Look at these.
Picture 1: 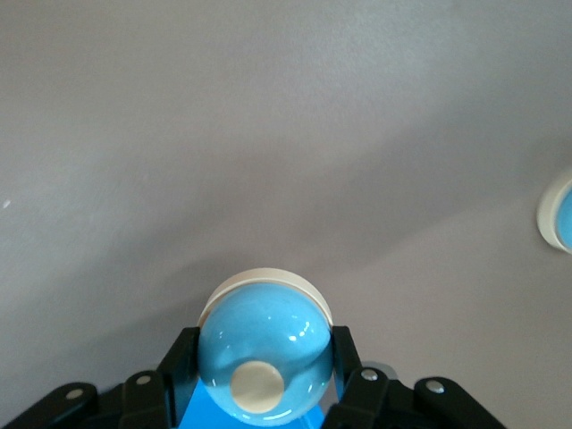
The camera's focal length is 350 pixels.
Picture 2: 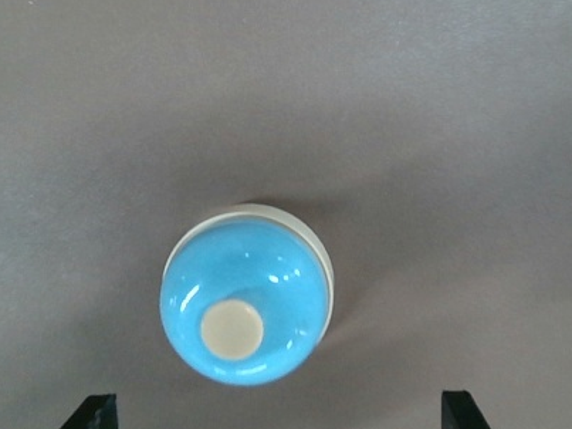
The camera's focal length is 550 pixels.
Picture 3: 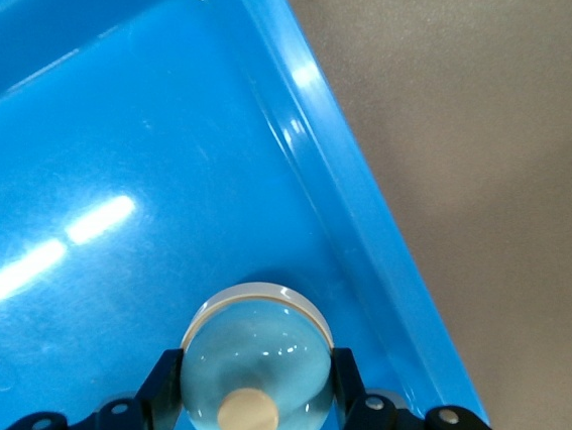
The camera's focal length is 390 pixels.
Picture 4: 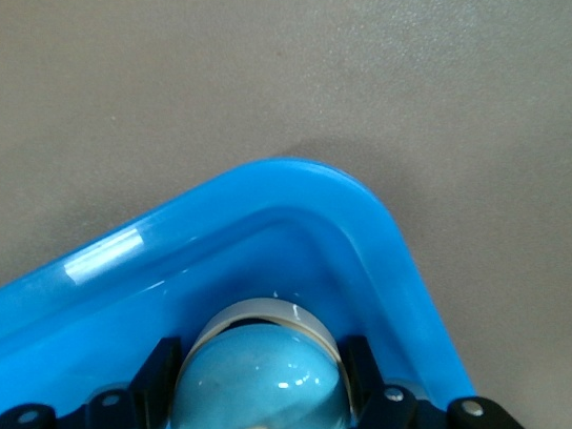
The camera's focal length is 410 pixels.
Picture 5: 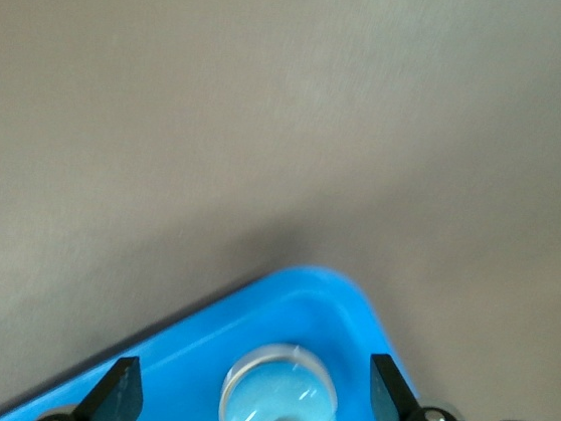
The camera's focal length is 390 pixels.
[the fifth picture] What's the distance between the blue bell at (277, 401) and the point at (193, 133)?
13.9 cm

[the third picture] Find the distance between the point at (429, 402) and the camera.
15.6 cm

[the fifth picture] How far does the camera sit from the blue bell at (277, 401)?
17.7 cm

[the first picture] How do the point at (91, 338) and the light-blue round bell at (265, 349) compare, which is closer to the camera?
the light-blue round bell at (265, 349)

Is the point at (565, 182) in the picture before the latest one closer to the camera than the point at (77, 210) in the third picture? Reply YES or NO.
YES

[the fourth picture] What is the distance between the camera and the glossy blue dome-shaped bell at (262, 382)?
11.7 cm

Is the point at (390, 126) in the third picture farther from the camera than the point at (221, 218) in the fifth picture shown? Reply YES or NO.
NO

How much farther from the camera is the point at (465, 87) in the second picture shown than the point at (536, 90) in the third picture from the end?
2.8 cm

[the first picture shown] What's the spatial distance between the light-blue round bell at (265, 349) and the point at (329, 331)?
3.1 cm

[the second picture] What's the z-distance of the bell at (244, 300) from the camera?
17.4 cm

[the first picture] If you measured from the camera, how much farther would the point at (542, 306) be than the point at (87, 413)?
17.9 cm

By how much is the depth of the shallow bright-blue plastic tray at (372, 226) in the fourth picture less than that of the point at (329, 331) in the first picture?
2.8 cm

